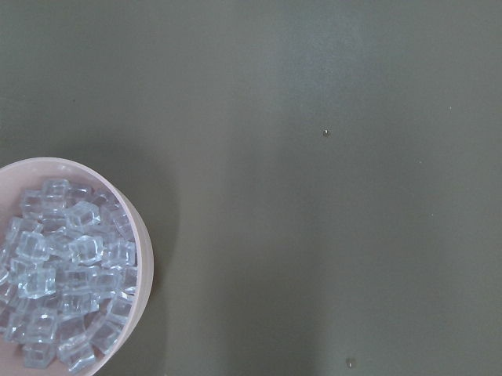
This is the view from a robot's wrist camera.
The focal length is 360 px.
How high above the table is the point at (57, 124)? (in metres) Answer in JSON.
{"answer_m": 0.000}
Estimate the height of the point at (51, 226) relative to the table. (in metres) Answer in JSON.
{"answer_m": 0.059}
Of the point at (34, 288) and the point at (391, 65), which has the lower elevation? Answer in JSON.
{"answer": "point at (391, 65)"}
